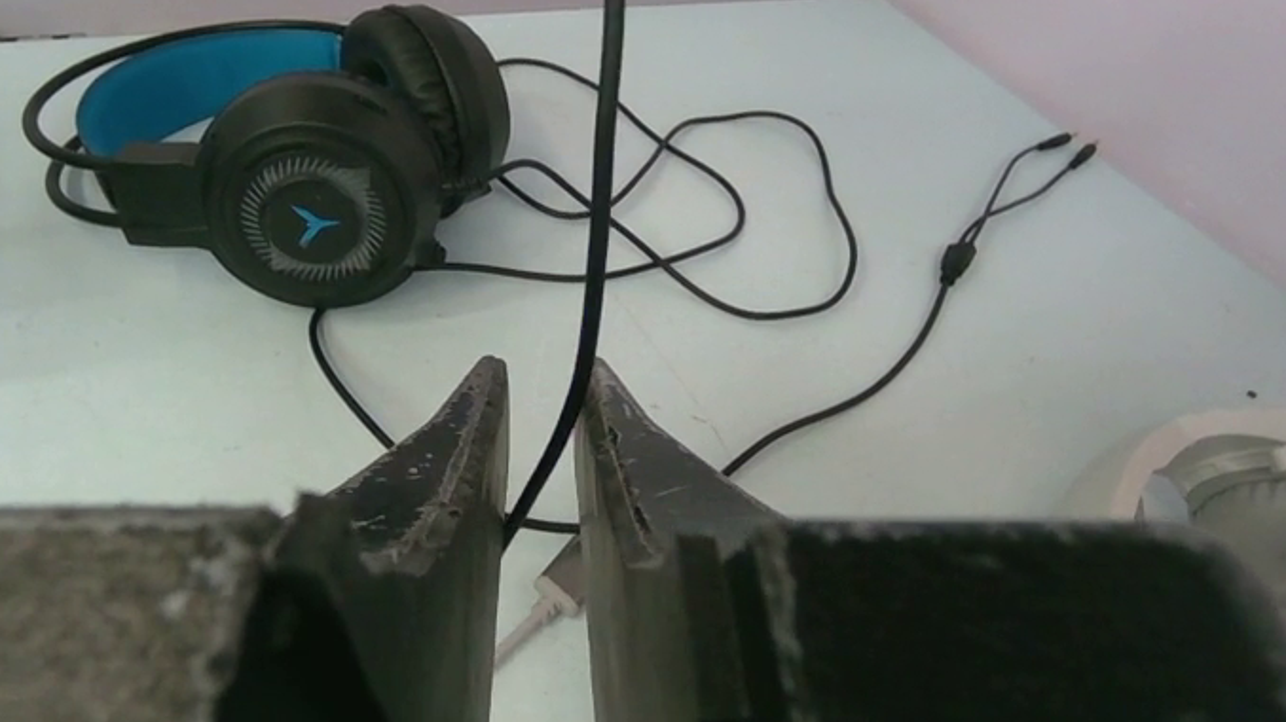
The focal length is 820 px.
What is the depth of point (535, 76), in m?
0.537
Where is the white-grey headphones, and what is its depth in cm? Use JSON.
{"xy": [1230, 470], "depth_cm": 28.1}
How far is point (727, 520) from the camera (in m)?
0.075
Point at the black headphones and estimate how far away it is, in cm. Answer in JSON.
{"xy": [353, 144], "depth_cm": 30.8}
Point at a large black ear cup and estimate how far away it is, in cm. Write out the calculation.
Position in the image: (408, 48)
Edge pixels: (372, 11), (503, 154)
Apparent size = √((503 − 372)² + (154 − 11)²) = 194 px
Real size ≈ 8.6 cm
Depth = focal length × real size ÷ apparent size = 820 × 8.6 ÷ 194 = 36.4 cm
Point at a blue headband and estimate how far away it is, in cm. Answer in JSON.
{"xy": [175, 82], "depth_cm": 43.2}
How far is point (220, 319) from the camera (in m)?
0.353
